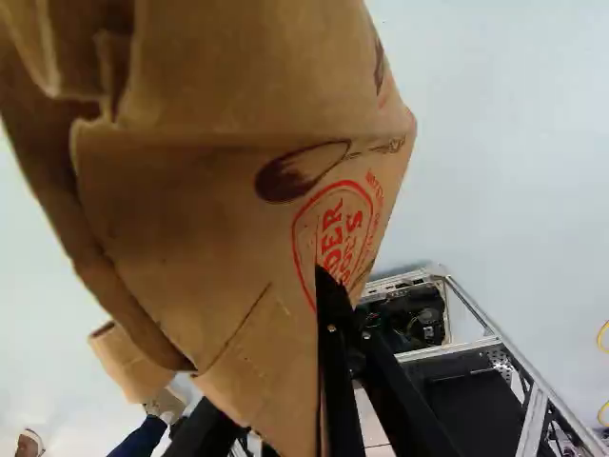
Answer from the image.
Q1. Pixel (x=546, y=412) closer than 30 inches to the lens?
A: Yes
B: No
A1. A: Yes

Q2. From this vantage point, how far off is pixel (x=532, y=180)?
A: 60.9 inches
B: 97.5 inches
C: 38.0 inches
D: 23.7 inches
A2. D: 23.7 inches

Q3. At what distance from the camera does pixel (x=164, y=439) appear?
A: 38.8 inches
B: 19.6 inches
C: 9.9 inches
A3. A: 38.8 inches

